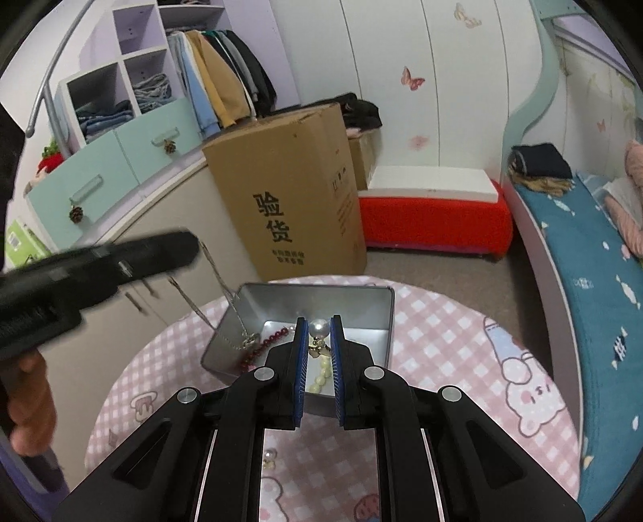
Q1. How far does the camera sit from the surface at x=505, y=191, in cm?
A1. ~100 cm.

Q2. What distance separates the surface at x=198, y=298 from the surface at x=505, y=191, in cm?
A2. ~158 cm.

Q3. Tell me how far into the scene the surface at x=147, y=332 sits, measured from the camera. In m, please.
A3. ~0.67 m.

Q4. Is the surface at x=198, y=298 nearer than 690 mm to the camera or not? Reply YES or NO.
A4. NO.

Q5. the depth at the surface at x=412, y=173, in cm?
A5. ~118 cm.

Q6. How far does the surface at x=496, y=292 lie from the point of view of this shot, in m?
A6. ~0.97 m.

